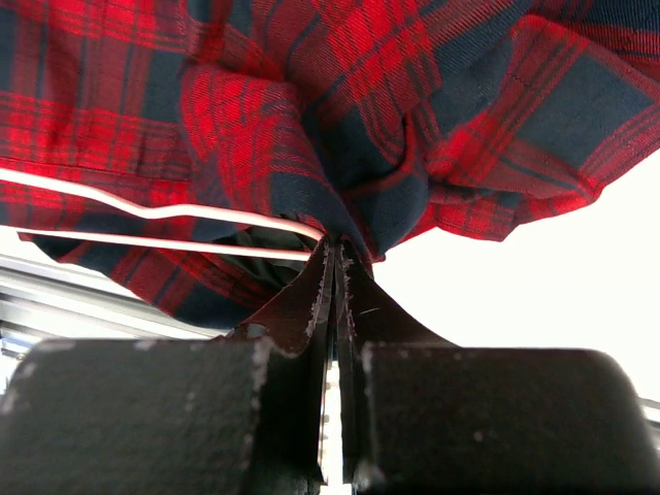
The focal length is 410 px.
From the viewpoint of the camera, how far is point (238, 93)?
193mm

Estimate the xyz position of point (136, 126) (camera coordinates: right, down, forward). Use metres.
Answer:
(-0.126, -0.080, 0.255)

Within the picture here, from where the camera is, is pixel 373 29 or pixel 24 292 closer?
pixel 373 29

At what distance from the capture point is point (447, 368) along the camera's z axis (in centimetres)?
3.4

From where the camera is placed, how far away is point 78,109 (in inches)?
9.96

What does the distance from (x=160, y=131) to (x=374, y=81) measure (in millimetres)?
146

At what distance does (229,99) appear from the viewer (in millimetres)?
196

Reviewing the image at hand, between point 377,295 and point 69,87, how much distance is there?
258mm

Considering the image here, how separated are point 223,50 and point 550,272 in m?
0.235

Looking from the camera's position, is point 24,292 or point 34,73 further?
point 24,292

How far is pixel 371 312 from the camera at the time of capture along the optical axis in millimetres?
86

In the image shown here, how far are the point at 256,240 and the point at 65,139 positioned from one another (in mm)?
141

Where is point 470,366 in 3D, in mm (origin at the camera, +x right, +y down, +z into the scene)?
(12, 10, 34)

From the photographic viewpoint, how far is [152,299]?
0.859 feet

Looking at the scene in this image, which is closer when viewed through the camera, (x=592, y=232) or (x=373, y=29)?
(x=373, y=29)

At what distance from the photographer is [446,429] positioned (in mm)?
32

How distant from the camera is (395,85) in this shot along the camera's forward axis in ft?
0.596
